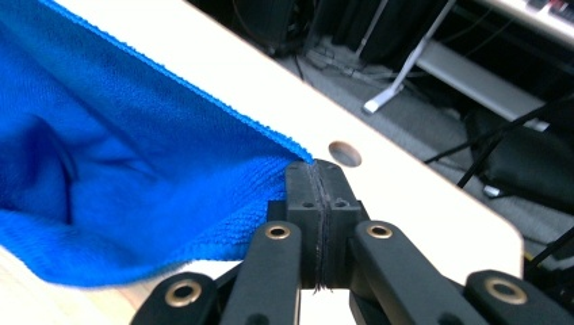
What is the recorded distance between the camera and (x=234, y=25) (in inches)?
69.08

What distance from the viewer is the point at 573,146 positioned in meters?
1.15

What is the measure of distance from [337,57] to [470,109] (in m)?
0.96

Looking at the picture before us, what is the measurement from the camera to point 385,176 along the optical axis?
0.39 m

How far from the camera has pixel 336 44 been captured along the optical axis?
2169mm

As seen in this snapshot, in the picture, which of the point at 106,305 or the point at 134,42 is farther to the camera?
the point at 134,42

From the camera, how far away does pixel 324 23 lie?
186.8 cm

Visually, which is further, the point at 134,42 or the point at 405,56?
the point at 405,56

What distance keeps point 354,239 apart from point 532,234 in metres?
1.81

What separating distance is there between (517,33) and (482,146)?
1089 millimetres

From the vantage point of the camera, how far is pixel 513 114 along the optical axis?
1.52 m

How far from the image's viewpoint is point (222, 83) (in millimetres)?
420

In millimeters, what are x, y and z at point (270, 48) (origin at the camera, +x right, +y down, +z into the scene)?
(-96, -669, 1721)

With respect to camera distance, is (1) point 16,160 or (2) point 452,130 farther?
(2) point 452,130

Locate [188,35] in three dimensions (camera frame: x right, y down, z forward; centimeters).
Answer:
(-15.8, -20.5, 47.6)

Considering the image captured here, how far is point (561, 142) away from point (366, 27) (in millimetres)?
1345

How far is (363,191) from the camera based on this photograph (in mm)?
362
